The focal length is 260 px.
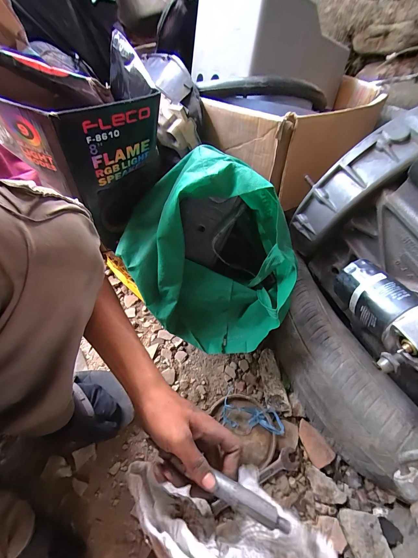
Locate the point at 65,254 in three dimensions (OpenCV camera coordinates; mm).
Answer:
(-113, -19, 201)

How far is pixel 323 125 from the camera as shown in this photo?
0.464 m

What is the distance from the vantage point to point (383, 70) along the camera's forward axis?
59.0cm

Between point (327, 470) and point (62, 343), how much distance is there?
1.685ft

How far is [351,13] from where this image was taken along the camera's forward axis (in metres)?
0.487

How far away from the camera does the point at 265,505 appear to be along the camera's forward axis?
261 mm

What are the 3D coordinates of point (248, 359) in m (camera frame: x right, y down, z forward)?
(0.091, 0.184, 0.585)

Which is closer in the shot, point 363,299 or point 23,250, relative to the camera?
point 23,250

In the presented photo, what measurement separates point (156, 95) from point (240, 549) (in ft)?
1.774

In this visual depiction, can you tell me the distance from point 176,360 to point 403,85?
78.6cm

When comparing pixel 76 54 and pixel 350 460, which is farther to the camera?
pixel 76 54

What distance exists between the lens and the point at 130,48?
35.9cm

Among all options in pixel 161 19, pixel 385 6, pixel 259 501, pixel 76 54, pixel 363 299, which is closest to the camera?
pixel 259 501

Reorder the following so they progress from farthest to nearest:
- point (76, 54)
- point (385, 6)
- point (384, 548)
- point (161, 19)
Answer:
point (161, 19)
point (76, 54)
point (385, 6)
point (384, 548)

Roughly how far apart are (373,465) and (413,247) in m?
0.347

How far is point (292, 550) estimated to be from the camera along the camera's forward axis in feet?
0.884

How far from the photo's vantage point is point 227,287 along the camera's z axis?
470 mm

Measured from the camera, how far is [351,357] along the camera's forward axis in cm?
41.8

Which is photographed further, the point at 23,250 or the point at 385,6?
the point at 385,6

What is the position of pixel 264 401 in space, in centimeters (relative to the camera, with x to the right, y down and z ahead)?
(11.6, 25.9, 54.0)

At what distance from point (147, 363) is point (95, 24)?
0.783 m

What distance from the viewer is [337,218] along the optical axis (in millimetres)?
441

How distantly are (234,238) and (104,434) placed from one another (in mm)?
433
